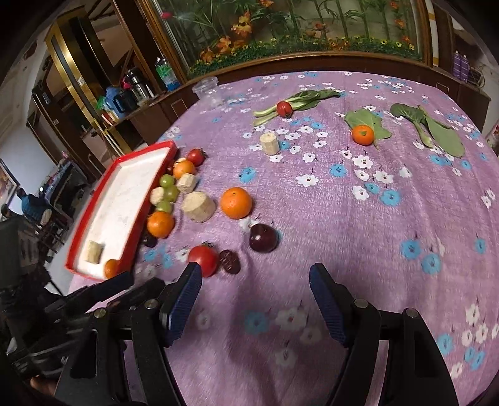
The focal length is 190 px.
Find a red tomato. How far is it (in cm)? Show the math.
Location: (203, 260)
Edges: (192, 247), (216, 270)
Apparent span = √((216 − 192)² + (270 − 247)²) = 33 px
Real span ≈ 3.3 cm
Depth = focal length × real span ÷ apparent span = 190 × 3.3 ÷ 33 = 19.0 cm
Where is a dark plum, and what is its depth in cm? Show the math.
Location: (264, 237)
Edges: (248, 237), (279, 239)
Apparent span = √((279 − 248)² + (239 − 237)²) = 31 px
Real span ≈ 2.9 cm
Depth = focal length × real span ÷ apparent span = 190 × 2.9 ÷ 31 = 17.8 cm
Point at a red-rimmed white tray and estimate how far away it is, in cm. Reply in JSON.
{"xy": [94, 215], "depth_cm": 32.0}
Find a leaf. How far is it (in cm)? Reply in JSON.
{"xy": [372, 120], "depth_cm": 25.0}
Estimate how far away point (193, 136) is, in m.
0.403
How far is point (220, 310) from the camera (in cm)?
16.4
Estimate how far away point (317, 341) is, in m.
0.127
